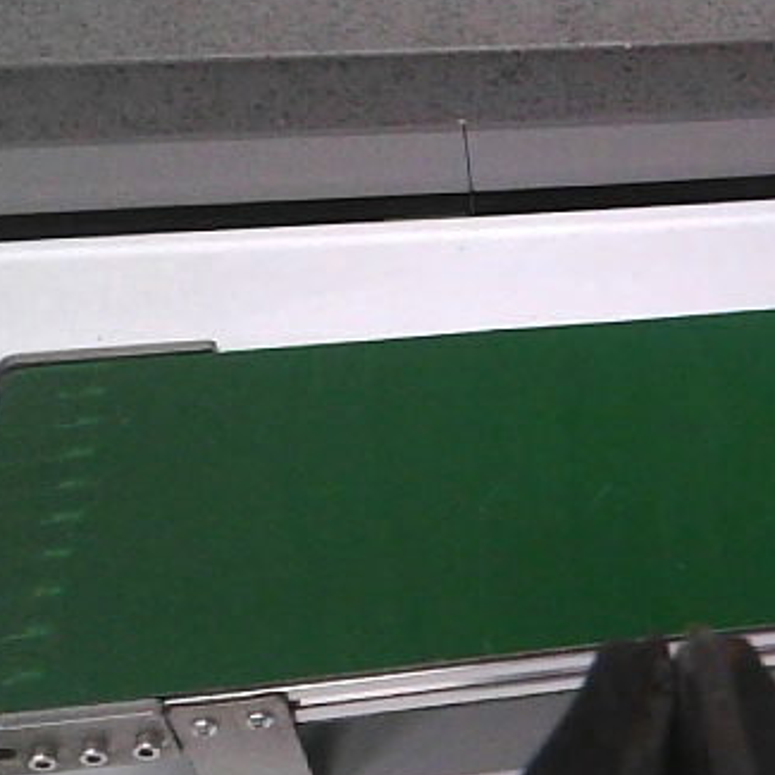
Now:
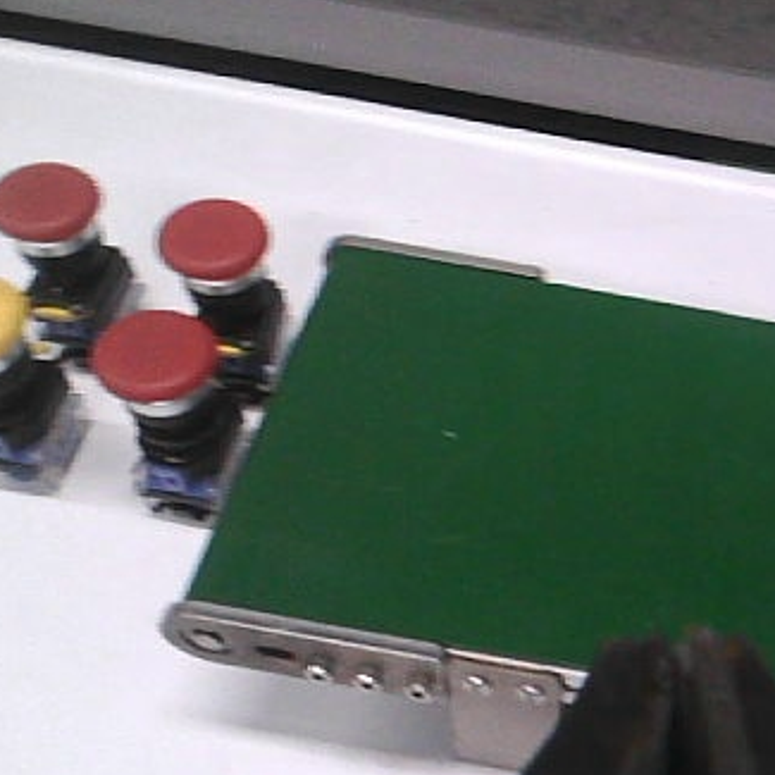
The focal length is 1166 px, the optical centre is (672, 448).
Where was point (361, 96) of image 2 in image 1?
[29, 235]
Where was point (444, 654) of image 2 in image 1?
[163, 706]
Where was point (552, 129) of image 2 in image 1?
[228, 224]
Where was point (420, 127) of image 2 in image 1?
[94, 250]
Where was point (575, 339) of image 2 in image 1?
[257, 395]
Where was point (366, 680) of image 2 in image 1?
[92, 755]
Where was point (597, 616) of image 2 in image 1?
[313, 634]
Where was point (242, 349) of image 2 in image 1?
out of view
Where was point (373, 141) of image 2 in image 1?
[47, 273]
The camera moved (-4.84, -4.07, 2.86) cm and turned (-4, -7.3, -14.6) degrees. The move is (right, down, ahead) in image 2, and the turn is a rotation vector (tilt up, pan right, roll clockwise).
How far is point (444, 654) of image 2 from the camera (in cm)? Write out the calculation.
Match in image 1: (163, 706)
Lens distortion: small
With the camera's turn undone = (163, 706) rotated by (4, 7.3, 14.6) degrees = (299, 502)
Shift in y = 502 - 654 = -152 px
Pixels from centre = 502 - 448 = 54 px
Depth = (focal length * move down - pixels from centre * move ahead) / shift = (1166 * (-4.07) - 54 * 2.86) / (-152) = (-4745.62 - 154.44) / (-152) = -4900.06 / (-152) = 32.2 cm
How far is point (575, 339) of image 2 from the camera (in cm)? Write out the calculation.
Match in image 1: (257, 395)
Lens distortion: small
With the camera's turn undone = (257, 395) rotated by (4, 7.3, 14.6) degrees = (450, 235)
Shift in x = 450 - 575 = -125 px
Pixels from centre = 450 - 672 = -222 px
Depth = (focal length * move right - pixels from centre * move ahead) / shift = (1166 * (-4.84) - (-222) * 2.86) / (-125) = (-5643.44 - (-634.92)) / (-125) = -5008.52 / (-125) = 40.1 cm
